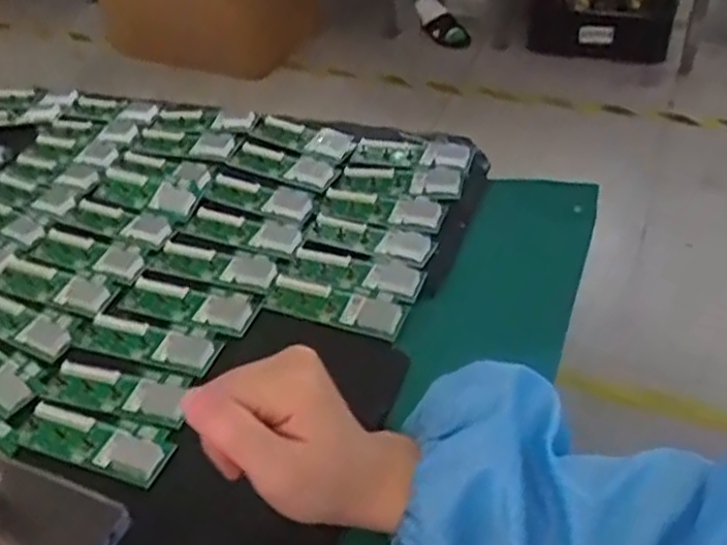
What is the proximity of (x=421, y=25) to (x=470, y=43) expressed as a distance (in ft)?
0.715

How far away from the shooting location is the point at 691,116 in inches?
88.00

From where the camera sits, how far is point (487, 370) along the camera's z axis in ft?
1.265

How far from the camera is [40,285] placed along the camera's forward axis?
0.567 m

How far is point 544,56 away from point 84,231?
6.919 ft

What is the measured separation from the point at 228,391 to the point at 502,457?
126mm

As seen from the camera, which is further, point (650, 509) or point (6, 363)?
point (6, 363)

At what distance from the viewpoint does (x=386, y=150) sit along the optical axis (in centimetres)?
64.7

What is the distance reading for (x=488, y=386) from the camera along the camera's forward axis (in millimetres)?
376

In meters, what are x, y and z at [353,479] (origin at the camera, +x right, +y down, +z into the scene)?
(-0.004, 0.093, 0.340)

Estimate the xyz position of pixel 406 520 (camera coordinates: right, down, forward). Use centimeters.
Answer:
(2.0, 11.5, 35.1)

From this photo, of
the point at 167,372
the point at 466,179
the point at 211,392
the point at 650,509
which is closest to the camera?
the point at 211,392

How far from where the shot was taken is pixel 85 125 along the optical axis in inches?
28.67

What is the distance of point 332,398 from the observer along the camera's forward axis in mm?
352

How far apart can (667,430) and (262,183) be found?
98.2cm

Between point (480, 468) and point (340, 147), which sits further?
point (340, 147)

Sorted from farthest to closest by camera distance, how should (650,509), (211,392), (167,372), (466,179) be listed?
(466,179)
(167,372)
(650,509)
(211,392)

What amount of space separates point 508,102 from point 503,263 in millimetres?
1662

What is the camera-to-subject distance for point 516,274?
599mm

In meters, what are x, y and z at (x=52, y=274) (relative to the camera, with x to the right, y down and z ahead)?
(-0.236, 0.001, 0.574)

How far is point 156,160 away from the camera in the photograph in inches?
26.84

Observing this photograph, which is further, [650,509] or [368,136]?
[368,136]

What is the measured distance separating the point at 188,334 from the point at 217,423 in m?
0.203
